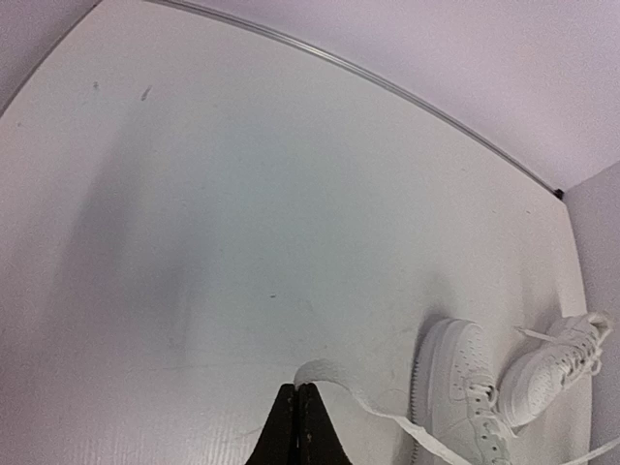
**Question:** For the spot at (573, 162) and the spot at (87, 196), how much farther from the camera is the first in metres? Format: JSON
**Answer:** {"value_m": 0.369}

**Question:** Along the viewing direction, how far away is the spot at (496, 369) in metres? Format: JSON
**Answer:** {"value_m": 0.377}

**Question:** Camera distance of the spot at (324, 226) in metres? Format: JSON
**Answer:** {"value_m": 0.352}

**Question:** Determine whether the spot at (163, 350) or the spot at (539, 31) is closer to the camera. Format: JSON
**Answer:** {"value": "spot at (163, 350)"}

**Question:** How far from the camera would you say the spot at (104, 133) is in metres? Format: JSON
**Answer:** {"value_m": 0.290}

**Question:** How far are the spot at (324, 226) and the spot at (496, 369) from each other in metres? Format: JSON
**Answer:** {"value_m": 0.321}

